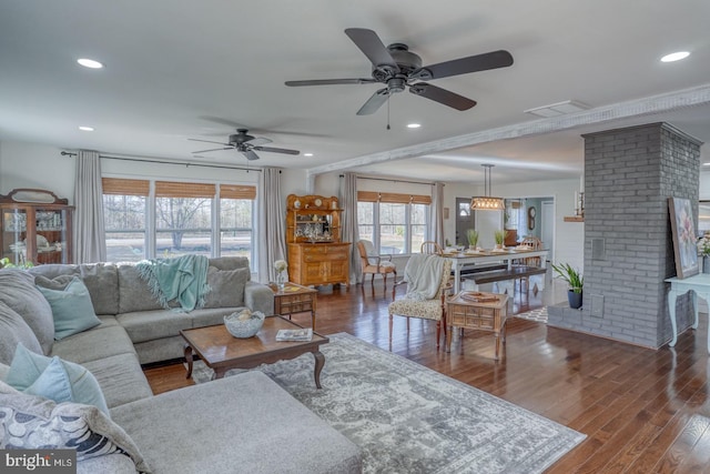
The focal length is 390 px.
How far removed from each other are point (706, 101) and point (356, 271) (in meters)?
6.23

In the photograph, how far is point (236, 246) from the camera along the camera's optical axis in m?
7.29

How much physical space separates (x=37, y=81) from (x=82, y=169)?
306 centimetres

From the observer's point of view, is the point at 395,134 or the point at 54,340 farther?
the point at 395,134

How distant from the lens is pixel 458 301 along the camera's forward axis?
393 centimetres

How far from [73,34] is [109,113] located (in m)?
1.79

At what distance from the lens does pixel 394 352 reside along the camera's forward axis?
396 cm

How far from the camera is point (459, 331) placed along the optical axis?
463 cm

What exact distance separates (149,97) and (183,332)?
2050 mm

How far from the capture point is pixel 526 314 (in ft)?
18.1

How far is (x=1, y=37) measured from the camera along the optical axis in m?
2.27

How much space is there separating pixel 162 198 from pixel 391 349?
4.75 meters

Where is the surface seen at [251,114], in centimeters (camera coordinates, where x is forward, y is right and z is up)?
(392, -105, 124)

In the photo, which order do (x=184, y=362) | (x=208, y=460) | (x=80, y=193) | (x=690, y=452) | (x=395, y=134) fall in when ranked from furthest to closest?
(x=80, y=193) → (x=395, y=134) → (x=184, y=362) → (x=690, y=452) → (x=208, y=460)

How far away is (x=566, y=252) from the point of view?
9.12 m

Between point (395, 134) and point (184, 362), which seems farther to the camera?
point (395, 134)

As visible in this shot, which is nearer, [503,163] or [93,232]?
[93,232]

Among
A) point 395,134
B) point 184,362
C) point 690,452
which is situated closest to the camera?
point 690,452

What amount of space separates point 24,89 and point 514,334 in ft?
17.6

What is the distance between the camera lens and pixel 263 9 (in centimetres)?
199

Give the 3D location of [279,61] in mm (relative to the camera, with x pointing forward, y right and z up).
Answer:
(2631, -517, 1194)

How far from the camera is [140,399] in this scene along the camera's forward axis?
6.59 feet

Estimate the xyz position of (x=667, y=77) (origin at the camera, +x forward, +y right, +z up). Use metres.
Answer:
(2.82, 2.28, 1.17)
